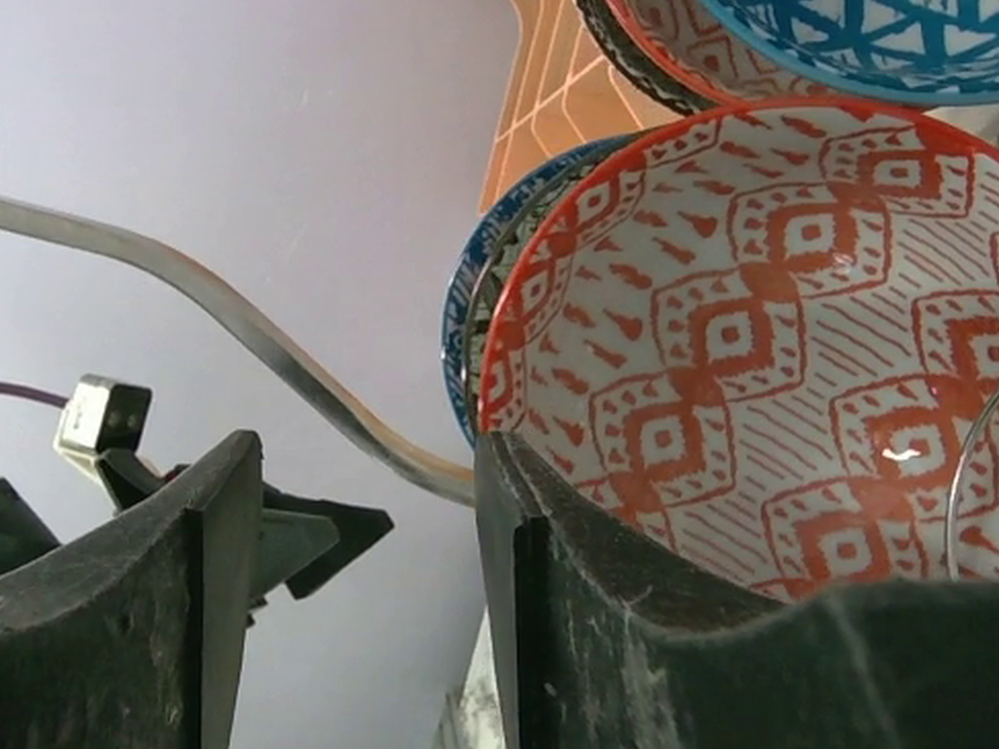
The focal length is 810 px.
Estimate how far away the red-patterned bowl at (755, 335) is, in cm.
17.8
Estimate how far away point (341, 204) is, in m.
0.70
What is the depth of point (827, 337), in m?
0.19
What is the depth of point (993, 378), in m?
0.17
